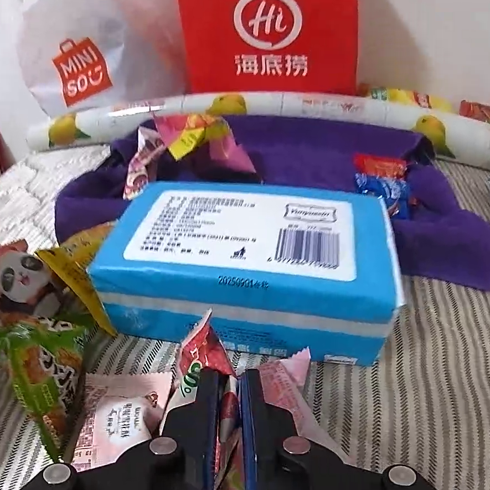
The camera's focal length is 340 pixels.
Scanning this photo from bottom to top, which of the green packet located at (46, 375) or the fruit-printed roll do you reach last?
the fruit-printed roll
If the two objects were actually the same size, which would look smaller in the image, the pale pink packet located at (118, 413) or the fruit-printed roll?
the fruit-printed roll
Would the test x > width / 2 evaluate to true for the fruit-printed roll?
yes
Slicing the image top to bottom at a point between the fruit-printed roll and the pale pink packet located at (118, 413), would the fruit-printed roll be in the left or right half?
right
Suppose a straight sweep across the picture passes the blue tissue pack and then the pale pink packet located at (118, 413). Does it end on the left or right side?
left
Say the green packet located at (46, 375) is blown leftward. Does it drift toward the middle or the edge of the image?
the edge
